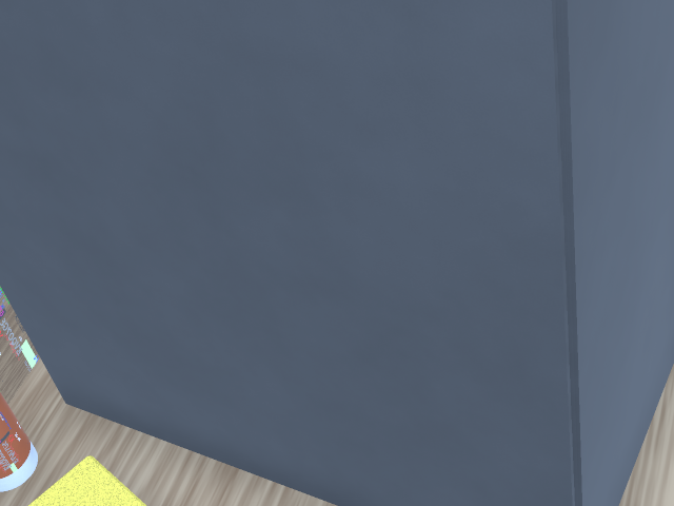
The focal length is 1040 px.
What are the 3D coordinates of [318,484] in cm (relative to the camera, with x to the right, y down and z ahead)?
(-1.2, 15.3, 69.1)

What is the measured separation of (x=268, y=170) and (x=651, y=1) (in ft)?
0.610

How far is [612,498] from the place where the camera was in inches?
25.13

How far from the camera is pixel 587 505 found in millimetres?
574

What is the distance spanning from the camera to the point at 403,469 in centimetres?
62.3

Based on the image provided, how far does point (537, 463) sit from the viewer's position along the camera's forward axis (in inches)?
21.65

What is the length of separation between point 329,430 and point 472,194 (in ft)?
0.805

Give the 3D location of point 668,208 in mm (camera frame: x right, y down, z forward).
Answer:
(187, -25, 596)

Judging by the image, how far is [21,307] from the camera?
0.727 metres

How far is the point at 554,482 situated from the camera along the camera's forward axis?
55.5 cm

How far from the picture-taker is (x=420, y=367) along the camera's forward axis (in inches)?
21.31

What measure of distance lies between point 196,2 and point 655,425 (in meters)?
0.439

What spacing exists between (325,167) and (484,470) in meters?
0.212

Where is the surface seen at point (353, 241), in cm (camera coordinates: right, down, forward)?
(0.8, -0.5, 49.7)

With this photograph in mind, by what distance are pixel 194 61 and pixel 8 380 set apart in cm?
86.1

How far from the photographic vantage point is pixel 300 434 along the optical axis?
656 mm

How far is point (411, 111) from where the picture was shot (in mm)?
421

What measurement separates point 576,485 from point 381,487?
0.462 ft
